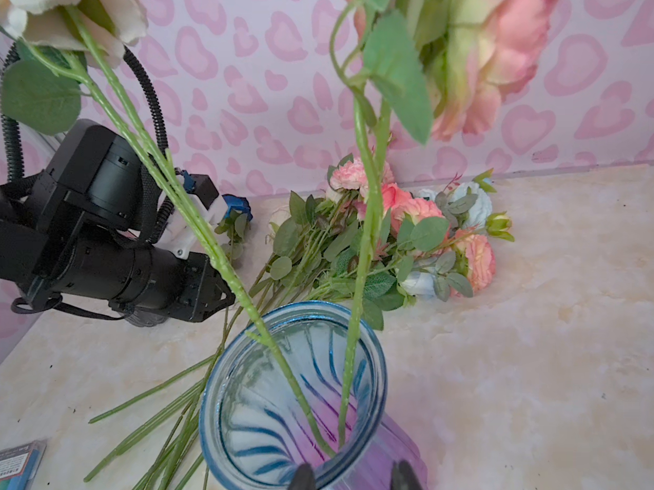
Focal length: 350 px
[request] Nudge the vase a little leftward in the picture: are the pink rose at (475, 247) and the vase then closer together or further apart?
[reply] further apart
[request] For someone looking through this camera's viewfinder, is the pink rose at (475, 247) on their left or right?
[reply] right
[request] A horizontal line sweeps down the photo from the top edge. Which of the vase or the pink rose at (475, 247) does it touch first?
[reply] the pink rose
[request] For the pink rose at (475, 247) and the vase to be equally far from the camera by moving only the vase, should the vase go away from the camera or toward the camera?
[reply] away from the camera
